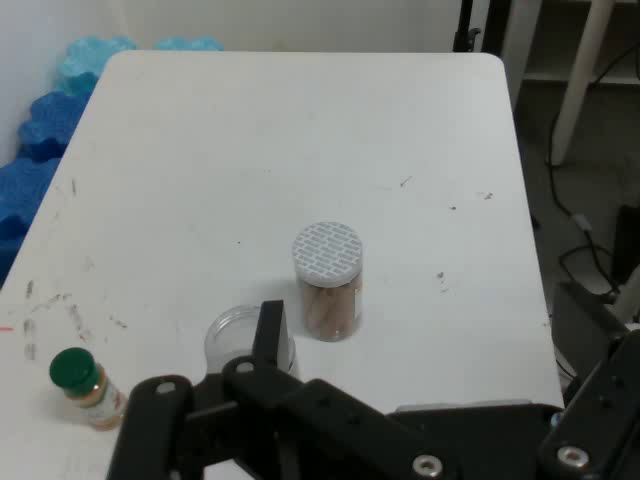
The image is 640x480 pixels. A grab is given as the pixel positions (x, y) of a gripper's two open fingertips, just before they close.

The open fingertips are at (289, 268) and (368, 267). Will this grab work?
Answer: Yes

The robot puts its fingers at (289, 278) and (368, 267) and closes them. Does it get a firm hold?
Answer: Yes

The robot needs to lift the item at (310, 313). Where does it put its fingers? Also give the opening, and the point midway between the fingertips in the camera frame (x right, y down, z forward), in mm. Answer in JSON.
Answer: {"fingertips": [[284, 270], [373, 265]], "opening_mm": 83, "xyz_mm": [7, 27, 566]}

